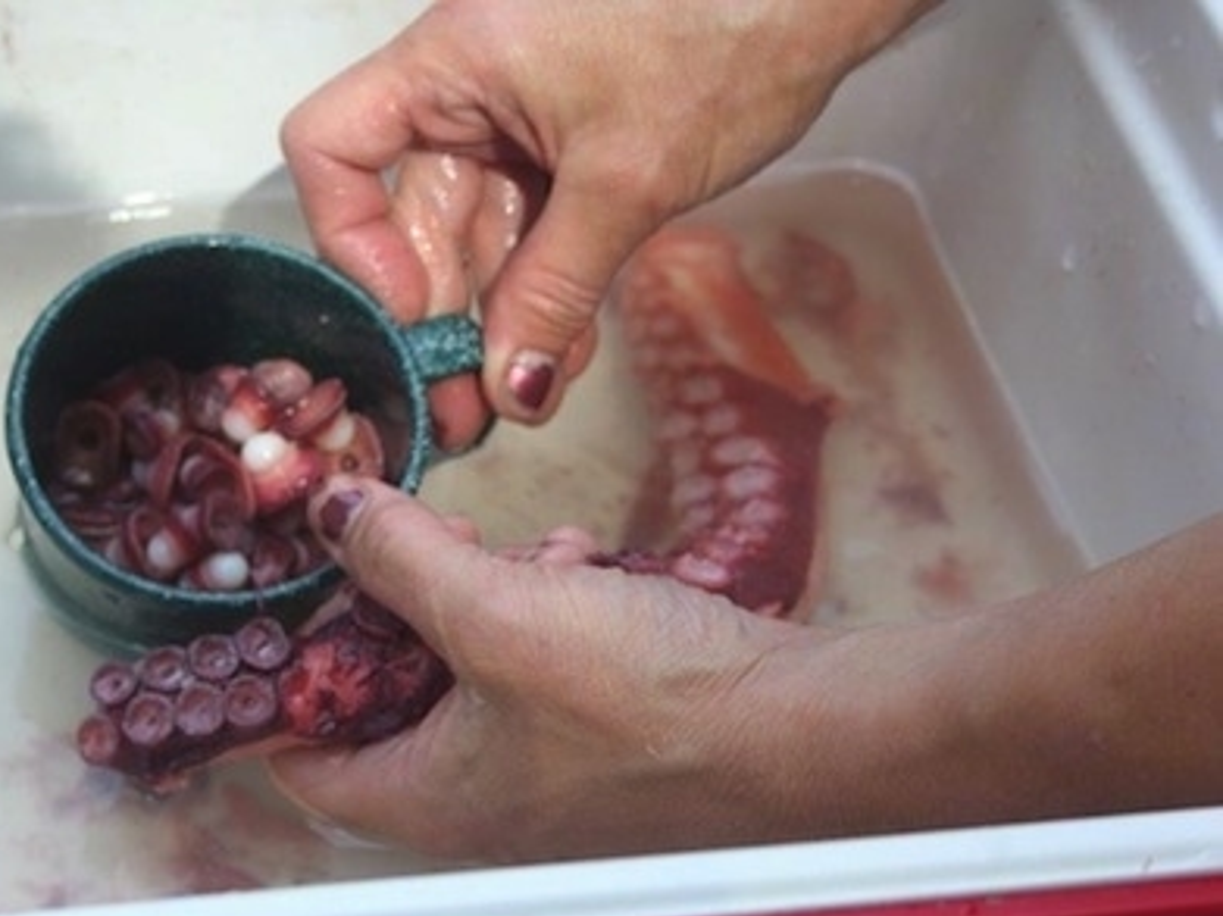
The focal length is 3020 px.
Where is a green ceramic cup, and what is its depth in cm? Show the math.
Pixel: (201, 336)
Edge pixels: (26, 542), (364, 292)
Span in the image = √((364 - 26)² + (542 - 292)²) = 420 px
Physical span ≈ 8.9 cm
Distance from the camera = focal length × physical span / span in the image = 3020 × 8.9 / 420 = 64.0 cm
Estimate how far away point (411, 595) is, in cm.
57.6
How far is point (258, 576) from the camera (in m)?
0.627
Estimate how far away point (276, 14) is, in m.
0.743
